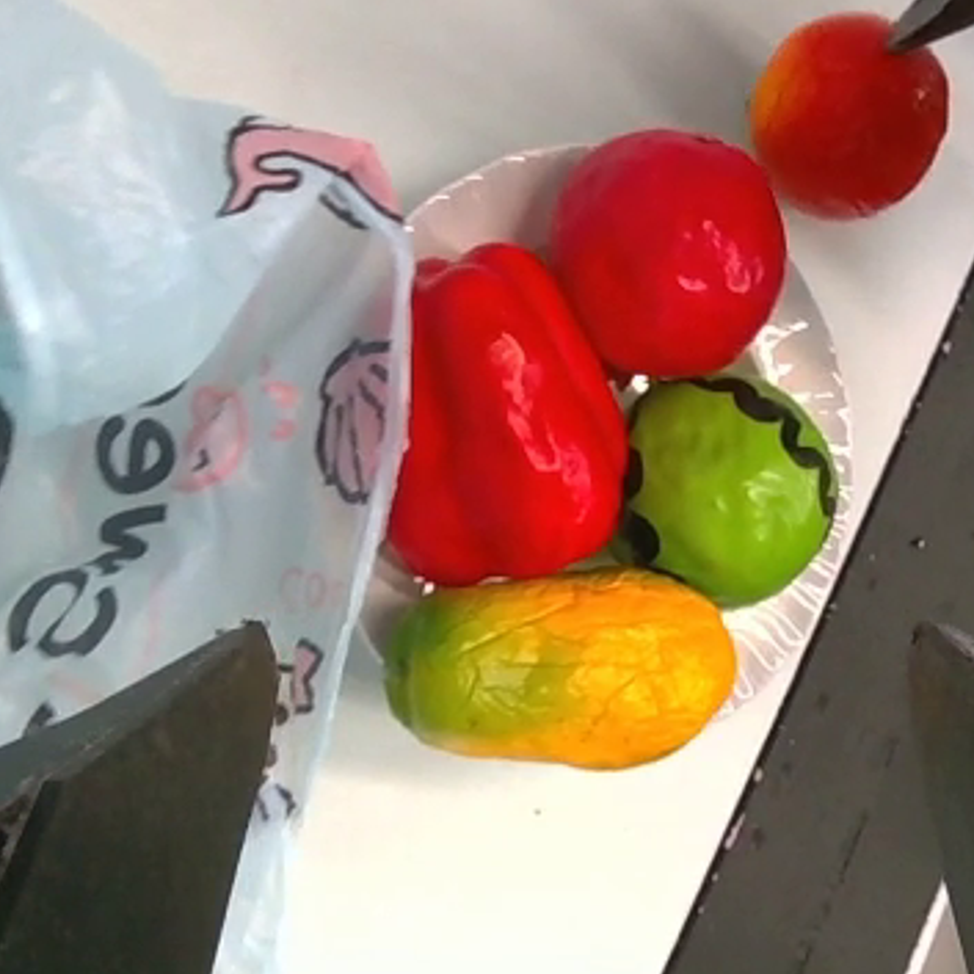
**Question:** To push the red fruit at <666, 244> off the nearer of the photo's left and right edges, which side of it do I poke, right or left?
**Answer:** Left

**Question:** If an outpainting tool extended the scene outward past the red fruit at <666, 244>, away from the red pepper at <509, 492>, which border would grow, right or left?
**Answer:** Right

**Question:** Which of the red pepper at <509, 492> or the red fruit at <666, 244> would a wiper moving downward from the image's top border reach sooner?
**Answer:** The red fruit

**Question:** To move the plastic bag at <59, 324> closer to the middle of the picture, which way would it have to go, right or left?
**Answer:** Right

**Question:** If y counts upward from the bottom of the image, does min(y of the red pepper at <509, 492>, y of the red fruit at <666, 244>) equal the y of the red pepper at <509, 492>?
**Answer:** Yes

